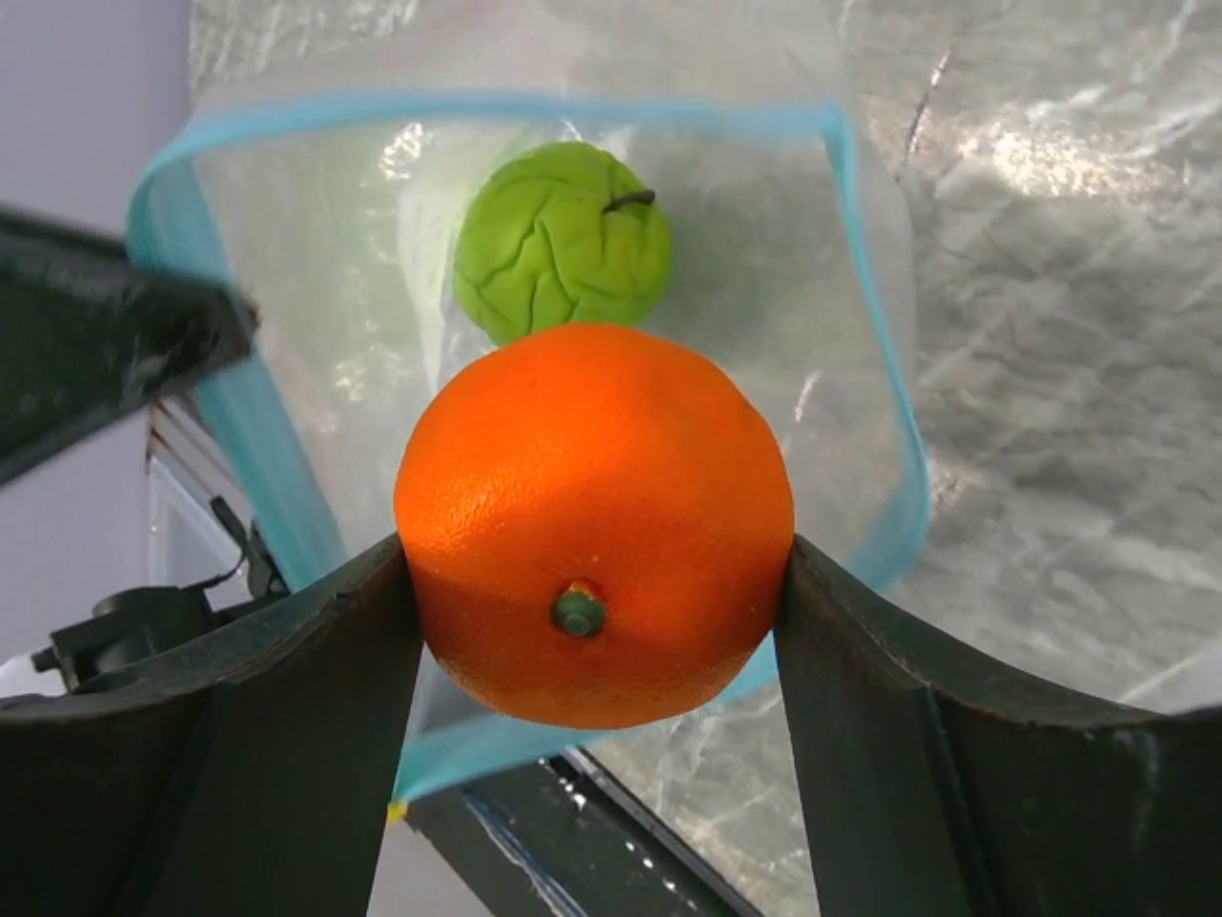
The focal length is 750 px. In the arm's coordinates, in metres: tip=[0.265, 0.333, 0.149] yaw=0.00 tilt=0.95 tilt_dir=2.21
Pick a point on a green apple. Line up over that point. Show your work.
Green apple: pixel (562, 243)
Spot straight below the gripper: (599, 547)
Error right in the picture ≈ -0.065 m
Error up in the picture ≈ 0.068 m
Picture right, in the arm's axes = (cos(yaw), sin(yaw)) = (cos(0.00), sin(0.00)) = (1.000, 0.000)
Picture up, in the arm's axes = (-sin(yaw), cos(yaw)) = (0.000, 1.000)
Move = error right * picture right + error up * picture up = -0.065 * (1.000, 0.000) + 0.068 * (0.000, 1.000) = (-0.065, 0.068) m
Target = tip + move = (0.265, 0.333) + (-0.065, 0.068) = (0.200, 0.401) m
Distance to move = sqrt((-0.065)^2 + 0.068^2) = 0.094 m
Lined up already (within 0.02 m)? 0.094 >= 0.02, so no
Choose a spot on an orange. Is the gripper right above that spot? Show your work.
Orange: pixel (596, 497)
Spot straight below the gripper: (599, 547)
Error right in the picture ≈ 0.021 m
Error up in the picture ≈ 0.018 m
Picture right, in the arm's axes = (cos(yaw), sin(yaw)) = (cos(0.00), sin(0.00)) = (1.000, 0.000)
Picture up, in the arm's axes = (-sin(yaw), cos(yaw)) = (0.000, 1.000)
Move = error right * picture right + error up * picture up = 0.021 * (1.000, 0.000) + 0.018 * (0.000, 1.000) = (0.021, 0.018) m
Target = tip + move = (0.265, 0.333) + (0.021, 0.018) = (0.286, 0.351) m
Distance to move = sqrt(0.021^2 + 0.018^2) = 0.028 m
Lined up (within 0.02 m)? 0.028 >= 0.02, so no
